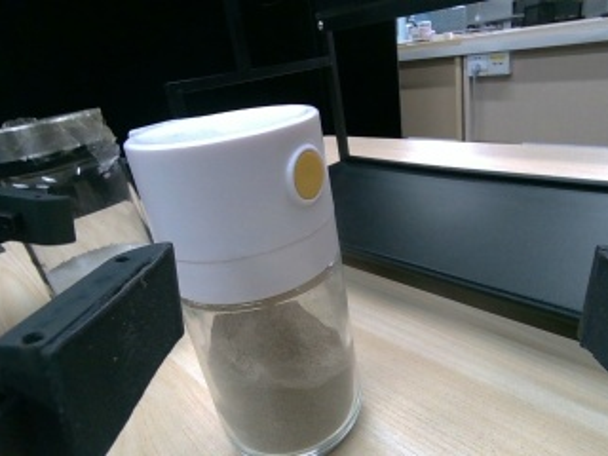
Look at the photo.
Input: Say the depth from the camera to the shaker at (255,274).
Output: about 111mm
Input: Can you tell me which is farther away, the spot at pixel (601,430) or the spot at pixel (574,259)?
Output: the spot at pixel (574,259)
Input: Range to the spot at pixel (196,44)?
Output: about 1425mm
